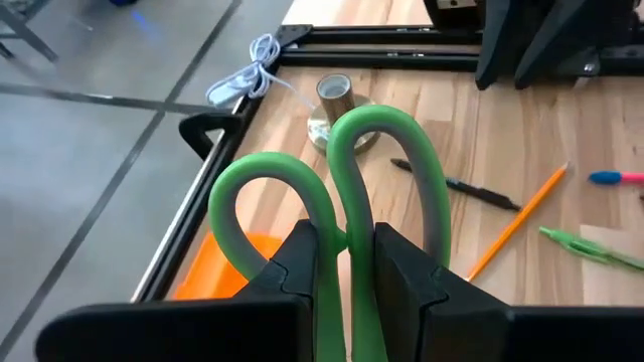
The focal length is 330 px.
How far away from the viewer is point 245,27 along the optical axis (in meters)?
2.295

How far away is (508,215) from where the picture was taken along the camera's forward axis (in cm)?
33.2

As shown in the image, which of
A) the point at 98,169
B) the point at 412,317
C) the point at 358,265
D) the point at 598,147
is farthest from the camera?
the point at 98,169

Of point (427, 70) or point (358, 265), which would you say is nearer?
point (358, 265)

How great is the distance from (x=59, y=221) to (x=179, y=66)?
1219mm

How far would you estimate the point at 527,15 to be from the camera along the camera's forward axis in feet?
0.756

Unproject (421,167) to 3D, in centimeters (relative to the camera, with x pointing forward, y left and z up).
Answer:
(9.8, -2.9, 0.5)

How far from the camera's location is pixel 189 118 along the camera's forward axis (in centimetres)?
45.4

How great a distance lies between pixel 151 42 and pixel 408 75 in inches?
106.33

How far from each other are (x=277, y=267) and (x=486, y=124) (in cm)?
39.4

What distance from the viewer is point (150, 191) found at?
1.721m

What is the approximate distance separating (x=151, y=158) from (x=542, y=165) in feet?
6.362

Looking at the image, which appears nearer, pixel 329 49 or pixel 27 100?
pixel 329 49

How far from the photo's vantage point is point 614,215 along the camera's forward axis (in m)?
0.308

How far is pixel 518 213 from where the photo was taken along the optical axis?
1.084 ft

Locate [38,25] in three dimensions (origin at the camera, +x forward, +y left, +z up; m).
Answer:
(3.153, 2.784, 1.547)

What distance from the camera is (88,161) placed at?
1983mm

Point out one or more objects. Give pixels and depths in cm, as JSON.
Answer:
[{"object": "green scissors", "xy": [387, 171], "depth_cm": 39.4}]
